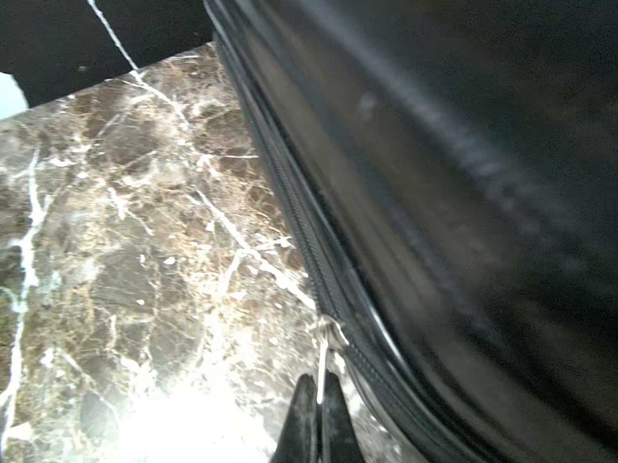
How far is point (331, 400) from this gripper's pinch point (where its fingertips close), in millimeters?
19

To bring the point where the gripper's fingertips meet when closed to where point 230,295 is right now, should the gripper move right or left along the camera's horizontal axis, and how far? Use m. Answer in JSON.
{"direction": "left", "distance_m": 0.065}

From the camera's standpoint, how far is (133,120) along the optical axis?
33.1 centimetres

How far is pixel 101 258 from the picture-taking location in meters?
0.23

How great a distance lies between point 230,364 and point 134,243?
13.9 centimetres

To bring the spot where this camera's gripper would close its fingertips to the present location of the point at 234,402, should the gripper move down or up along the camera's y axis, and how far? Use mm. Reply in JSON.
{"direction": "down", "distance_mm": 53}

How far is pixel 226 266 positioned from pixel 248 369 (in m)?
0.08

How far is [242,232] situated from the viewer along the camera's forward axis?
0.783 ft

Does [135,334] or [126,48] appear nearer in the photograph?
[135,334]

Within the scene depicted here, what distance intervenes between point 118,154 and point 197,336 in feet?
0.75

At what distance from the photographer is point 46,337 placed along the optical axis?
0.20m

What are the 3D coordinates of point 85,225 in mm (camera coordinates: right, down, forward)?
(-212, -5, 249)

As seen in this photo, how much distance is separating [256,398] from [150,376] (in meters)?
0.08

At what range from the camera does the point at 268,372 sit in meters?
0.18

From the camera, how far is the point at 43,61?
0.36m

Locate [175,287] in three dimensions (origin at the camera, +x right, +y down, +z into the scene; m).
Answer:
(-0.109, 0.043, 0.213)

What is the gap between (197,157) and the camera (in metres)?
0.29

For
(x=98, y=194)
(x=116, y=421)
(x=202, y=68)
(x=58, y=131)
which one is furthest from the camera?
(x=202, y=68)

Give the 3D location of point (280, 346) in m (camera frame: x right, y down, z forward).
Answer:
(-0.020, 0.078, 0.186)

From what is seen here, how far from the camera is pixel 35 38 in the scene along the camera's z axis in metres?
0.34

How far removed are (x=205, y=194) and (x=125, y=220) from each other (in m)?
0.08

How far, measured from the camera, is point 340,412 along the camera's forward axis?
7.3 centimetres

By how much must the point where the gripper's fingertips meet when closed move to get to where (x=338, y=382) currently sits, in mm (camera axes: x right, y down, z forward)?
(8, -5, -9)

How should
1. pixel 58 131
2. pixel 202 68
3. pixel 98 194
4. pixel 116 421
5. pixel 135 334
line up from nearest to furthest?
pixel 116 421, pixel 135 334, pixel 98 194, pixel 58 131, pixel 202 68

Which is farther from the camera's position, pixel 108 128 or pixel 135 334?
pixel 108 128

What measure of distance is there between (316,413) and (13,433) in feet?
0.73

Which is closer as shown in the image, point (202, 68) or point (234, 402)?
point (234, 402)
